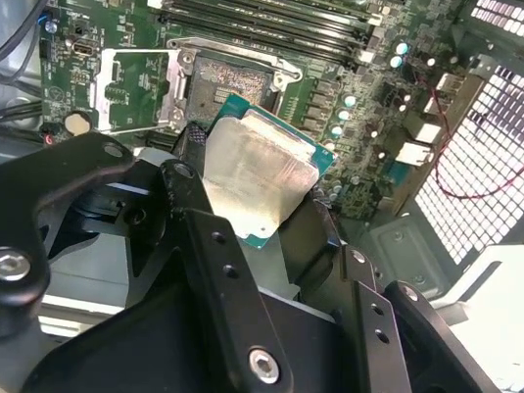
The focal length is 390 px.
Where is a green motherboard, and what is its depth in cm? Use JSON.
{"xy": [336, 47], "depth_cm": 27.7}
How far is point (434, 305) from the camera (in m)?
0.24
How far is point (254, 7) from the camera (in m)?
0.26
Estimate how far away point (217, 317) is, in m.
0.07
